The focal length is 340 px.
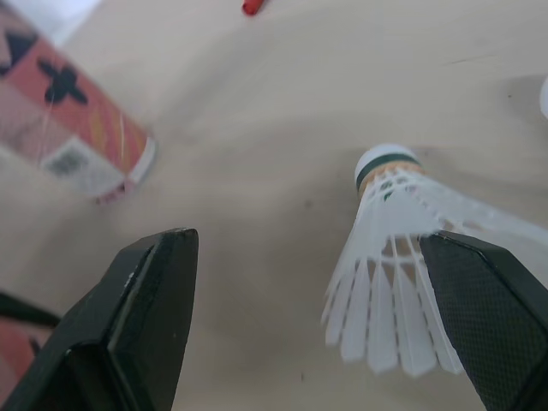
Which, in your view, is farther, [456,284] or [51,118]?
[51,118]

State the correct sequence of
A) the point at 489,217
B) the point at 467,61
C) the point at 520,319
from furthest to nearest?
the point at 467,61 > the point at 489,217 > the point at 520,319

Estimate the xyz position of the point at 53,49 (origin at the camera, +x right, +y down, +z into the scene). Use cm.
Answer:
(-13.5, -9.6, 20.3)

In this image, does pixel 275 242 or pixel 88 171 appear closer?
pixel 275 242

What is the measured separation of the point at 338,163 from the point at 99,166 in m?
0.16

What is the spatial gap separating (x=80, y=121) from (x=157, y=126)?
0.256 feet

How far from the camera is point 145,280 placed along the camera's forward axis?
6.4cm

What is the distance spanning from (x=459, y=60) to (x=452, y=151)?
0.07m

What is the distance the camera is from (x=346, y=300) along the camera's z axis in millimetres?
129

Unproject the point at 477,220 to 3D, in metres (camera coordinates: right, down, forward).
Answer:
(0.075, 0.005, 0.124)

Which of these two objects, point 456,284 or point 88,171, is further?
point 88,171

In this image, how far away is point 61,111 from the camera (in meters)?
0.20

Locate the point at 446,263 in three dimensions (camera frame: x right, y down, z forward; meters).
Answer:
(0.044, 0.015, 0.087)

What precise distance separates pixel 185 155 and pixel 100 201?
3.18 inches

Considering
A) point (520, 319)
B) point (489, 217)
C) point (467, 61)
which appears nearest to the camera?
point (520, 319)

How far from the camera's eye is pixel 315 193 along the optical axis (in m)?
0.17

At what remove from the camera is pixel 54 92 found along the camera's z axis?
0.20 metres

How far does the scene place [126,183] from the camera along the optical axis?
9.76 inches

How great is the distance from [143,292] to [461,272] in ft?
0.23

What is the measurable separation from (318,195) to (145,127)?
19.6 centimetres

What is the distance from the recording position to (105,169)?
0.773 ft

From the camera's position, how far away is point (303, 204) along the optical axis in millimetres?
170
